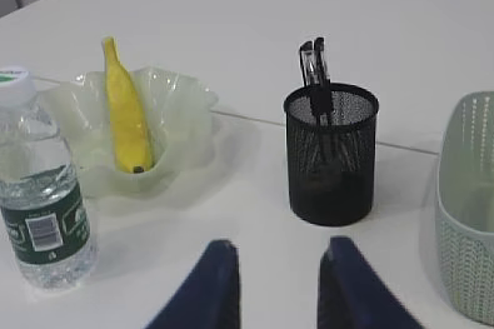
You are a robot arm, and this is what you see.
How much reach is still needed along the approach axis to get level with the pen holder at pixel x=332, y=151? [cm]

~35.5 cm

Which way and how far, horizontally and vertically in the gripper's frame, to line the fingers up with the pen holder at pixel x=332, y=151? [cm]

5.3 cm right; 15.7 cm down

